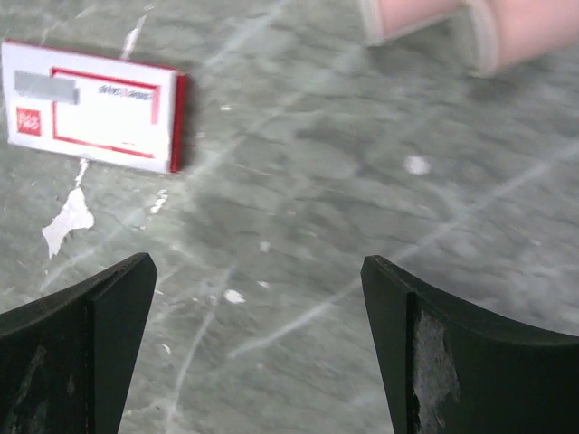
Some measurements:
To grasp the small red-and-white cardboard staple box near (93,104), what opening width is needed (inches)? ~1.5 inches
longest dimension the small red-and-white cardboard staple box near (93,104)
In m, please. ~0.070 meters
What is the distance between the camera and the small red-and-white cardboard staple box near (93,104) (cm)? ~14.6 centimeters
